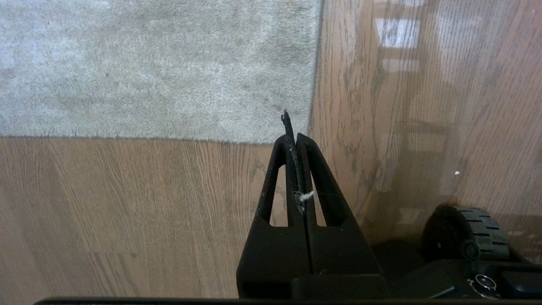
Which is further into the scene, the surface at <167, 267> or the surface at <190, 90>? the surface at <167, 267>
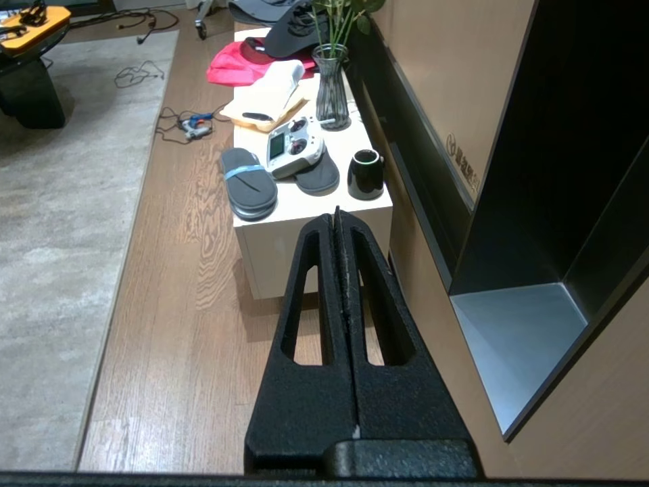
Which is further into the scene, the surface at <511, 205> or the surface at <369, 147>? the surface at <369, 147>
